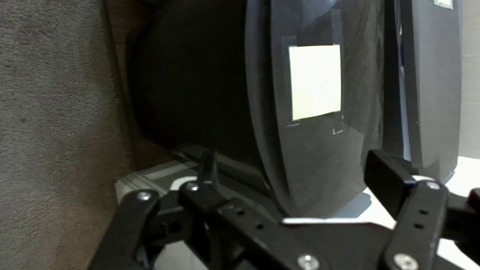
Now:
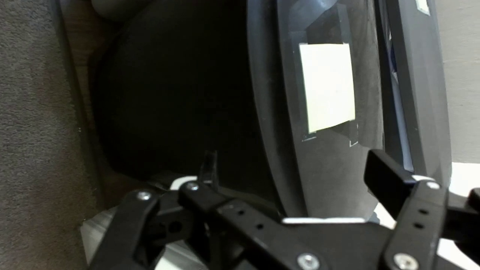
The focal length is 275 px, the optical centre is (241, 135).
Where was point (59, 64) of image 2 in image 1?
[102, 41]
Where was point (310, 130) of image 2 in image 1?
[294, 118]
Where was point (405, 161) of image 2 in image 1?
[405, 152]
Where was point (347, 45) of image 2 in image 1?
[337, 45]
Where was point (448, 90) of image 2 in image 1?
[468, 84]
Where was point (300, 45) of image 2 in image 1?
[290, 47]
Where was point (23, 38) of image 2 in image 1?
[73, 18]
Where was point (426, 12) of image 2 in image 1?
[448, 5]
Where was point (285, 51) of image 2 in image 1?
[275, 53]
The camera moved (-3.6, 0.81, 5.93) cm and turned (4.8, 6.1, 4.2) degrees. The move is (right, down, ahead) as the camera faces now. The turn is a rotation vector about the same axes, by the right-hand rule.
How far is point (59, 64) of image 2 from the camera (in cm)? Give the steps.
In image 1: (102, 41)
Lens distortion: small
Corrected for the turn = (102, 41) rotated by (-4.8, -6.1, -4.2) degrees = (61, 73)
Parallax in y = 73 - 64 = 9 px, too small to triangulate
Estimated depth ≈ 60.7 cm
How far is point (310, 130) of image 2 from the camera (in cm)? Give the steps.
In image 1: (294, 118)
Lens distortion: small
Corrected for the turn = (294, 118) rotated by (-4.8, -6.1, -4.2) degrees = (264, 138)
Parallax in x = 264 - 310 = -46 px
Pixels from centre = 264 - 241 = 23 px
Depth = (focal length * move right - pixels from centre * move ahead) / parallax = (275 * (-3.6) - 23 * 5.93) / (-46) = (-990 - 136.39) / (-46) = -1126.39 / (-46) = 24.5 cm
